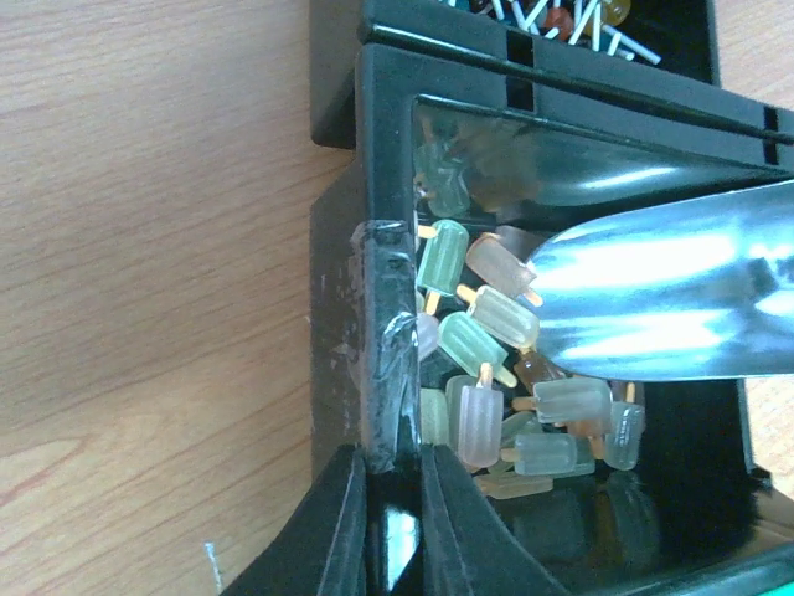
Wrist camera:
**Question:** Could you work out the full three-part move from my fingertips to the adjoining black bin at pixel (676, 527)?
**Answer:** 3.5 inches to the right, 2.2 inches down and 1.4 inches forward.

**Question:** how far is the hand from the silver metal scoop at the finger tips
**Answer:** 4.6 inches.

